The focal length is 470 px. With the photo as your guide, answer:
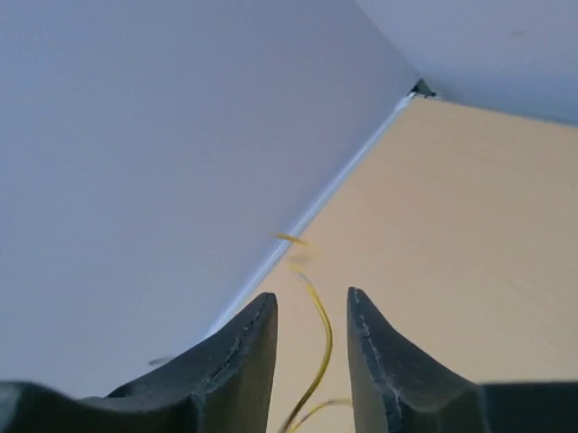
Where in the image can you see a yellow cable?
[324, 325]

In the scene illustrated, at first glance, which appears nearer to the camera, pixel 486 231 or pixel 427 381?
pixel 427 381

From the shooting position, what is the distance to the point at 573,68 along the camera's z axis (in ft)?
1.304

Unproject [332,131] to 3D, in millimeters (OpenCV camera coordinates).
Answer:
(66, -126, 702)

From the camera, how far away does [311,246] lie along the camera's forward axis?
65.3 centimetres

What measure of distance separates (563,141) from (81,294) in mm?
619

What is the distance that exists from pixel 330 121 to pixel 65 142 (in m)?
0.351

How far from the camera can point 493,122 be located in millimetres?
509

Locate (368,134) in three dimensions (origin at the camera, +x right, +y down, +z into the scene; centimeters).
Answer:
(12.2, -12.4, 71.6)

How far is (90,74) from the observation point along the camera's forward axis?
589mm

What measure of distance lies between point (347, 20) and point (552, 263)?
0.454 metres

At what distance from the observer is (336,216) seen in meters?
0.650

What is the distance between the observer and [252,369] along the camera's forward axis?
97mm

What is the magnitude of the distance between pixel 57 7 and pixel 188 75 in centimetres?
15.5

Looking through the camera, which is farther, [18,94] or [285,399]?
[18,94]

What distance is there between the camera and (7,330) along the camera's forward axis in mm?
649

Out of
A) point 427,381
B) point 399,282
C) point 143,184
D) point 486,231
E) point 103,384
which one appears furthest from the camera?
point 103,384

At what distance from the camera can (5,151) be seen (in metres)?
0.586
